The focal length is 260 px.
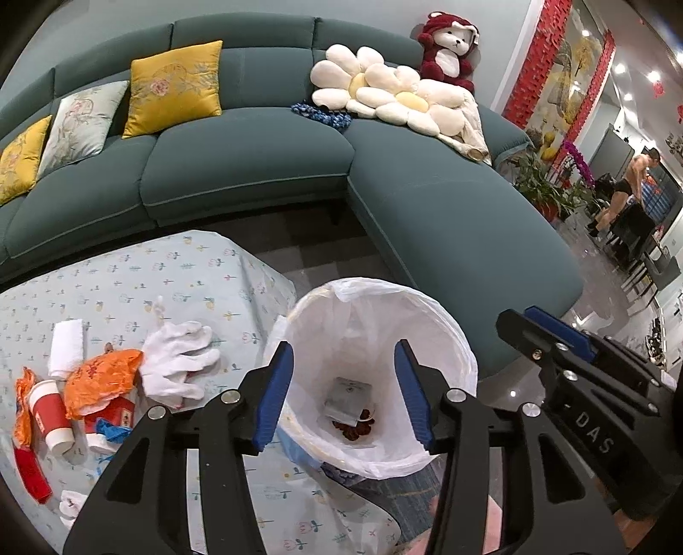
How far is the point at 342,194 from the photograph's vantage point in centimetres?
92.1

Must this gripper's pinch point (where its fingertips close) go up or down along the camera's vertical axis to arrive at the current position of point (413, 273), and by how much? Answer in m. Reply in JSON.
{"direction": "up", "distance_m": 0.042}

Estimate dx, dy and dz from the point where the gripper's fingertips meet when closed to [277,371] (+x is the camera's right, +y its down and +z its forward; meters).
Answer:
(-0.025, 0.002, -0.034)

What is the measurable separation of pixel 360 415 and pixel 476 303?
1.071ft

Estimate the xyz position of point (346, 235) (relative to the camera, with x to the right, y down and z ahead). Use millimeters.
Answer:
(16, -176, 1105)

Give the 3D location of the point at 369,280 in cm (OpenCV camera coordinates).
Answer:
(3.6, 0.5, 35.7)

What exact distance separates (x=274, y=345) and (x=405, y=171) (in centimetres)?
65.6

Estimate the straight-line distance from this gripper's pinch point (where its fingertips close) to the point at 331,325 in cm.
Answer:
26.8

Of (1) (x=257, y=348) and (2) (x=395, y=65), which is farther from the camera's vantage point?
(2) (x=395, y=65)

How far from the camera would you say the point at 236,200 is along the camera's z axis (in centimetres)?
74.6

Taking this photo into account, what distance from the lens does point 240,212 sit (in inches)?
40.55

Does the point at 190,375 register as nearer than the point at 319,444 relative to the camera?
No

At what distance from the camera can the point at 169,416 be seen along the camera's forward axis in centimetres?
6.5

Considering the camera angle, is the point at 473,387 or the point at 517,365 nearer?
the point at 473,387

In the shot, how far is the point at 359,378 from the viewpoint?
0.486 m

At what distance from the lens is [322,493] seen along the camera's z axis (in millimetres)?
208

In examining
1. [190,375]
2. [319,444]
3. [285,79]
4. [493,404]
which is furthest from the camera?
[285,79]

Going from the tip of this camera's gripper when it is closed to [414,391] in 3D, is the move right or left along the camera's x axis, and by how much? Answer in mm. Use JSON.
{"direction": "right", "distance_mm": 27}

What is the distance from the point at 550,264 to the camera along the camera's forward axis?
630mm

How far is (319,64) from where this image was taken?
92.3cm

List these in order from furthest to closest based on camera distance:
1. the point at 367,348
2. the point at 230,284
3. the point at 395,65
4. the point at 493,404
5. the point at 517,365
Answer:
the point at 395,65 > the point at 517,365 > the point at 493,404 > the point at 367,348 > the point at 230,284

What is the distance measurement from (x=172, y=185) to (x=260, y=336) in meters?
0.587

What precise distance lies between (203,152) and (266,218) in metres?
0.448

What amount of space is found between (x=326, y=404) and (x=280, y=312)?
0.192 m

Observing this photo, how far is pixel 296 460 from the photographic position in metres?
0.221

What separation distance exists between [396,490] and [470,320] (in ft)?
1.667

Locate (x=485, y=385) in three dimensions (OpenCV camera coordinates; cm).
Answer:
(51.8, 39.3, 79.4)
